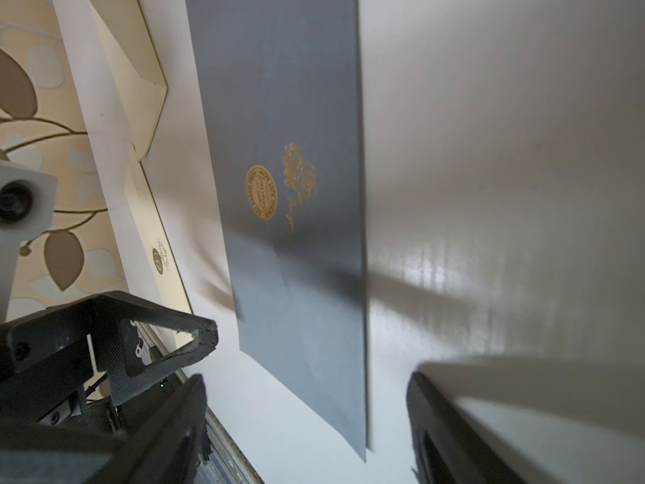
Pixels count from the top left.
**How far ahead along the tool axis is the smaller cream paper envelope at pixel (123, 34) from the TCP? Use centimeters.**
About 15.0 cm

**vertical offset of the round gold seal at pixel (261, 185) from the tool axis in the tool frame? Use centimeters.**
4.8 cm up

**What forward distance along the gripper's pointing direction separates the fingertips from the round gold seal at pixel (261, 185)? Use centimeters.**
About 7.1 cm

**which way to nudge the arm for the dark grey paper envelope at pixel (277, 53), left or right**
Left

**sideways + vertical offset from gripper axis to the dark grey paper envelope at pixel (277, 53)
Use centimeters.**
1.2 cm left; 10.1 cm up

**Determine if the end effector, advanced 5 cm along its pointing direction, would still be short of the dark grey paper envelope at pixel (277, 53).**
Yes

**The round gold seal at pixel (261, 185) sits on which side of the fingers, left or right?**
Left

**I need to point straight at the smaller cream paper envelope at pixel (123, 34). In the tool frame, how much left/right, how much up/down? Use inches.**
4.7 in left; 4.7 in up

